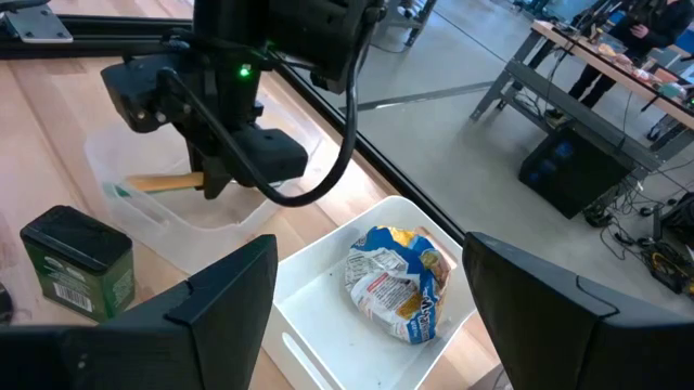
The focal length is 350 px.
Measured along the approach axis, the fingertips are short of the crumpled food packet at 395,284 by 16.8cm.
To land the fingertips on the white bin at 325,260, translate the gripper 3.1cm left, 13.3cm down and 21.4cm forward.
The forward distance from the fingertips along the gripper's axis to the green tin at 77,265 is 9.4cm.
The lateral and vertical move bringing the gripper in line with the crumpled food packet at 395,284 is 3.3cm right and 12.9cm down.
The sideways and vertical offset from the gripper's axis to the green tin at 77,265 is 18.0cm left and 6.5cm down.
